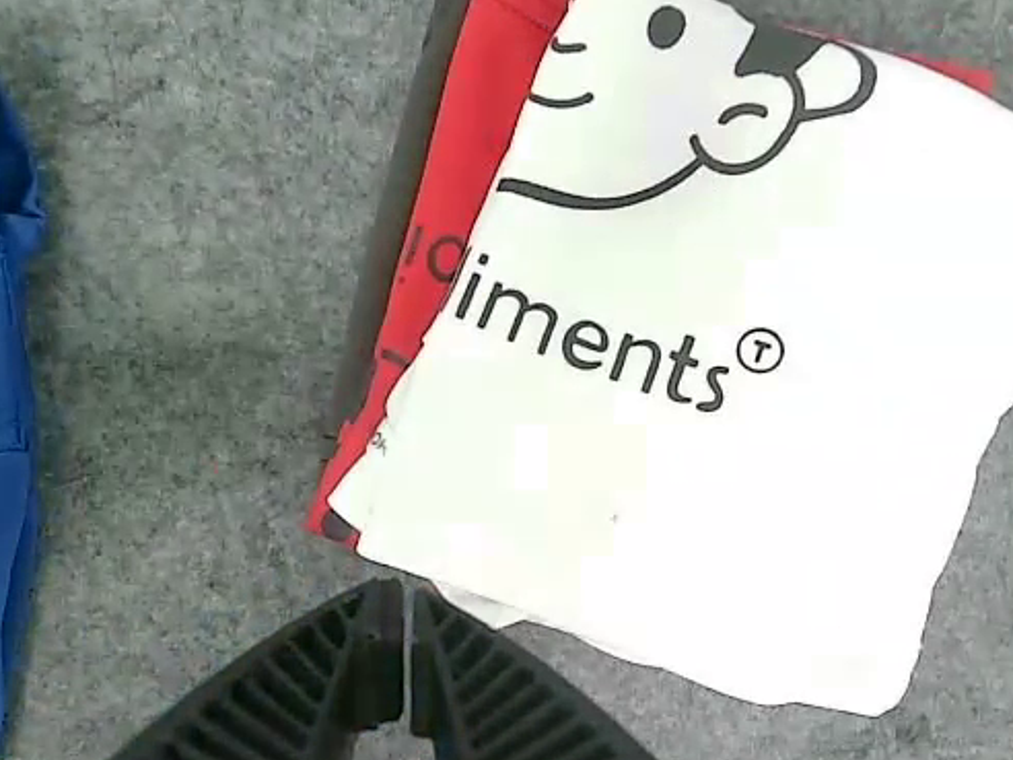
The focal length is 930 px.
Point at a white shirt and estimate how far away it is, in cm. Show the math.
Pixel: (758, 375)
Edges: (598, 643), (880, 54)
Apparent span = √((880 − 598)² + (643 − 54)²) = 653 px
True span ≈ 15.9 cm
Depth = focal length × true span ÷ apparent span = 930 × 15.9 ÷ 653 = 22.6 cm
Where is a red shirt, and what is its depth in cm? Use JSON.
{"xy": [453, 211], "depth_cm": 24.8}
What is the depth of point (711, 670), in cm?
22.8
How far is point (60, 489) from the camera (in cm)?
26.5
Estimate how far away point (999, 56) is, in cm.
30.1
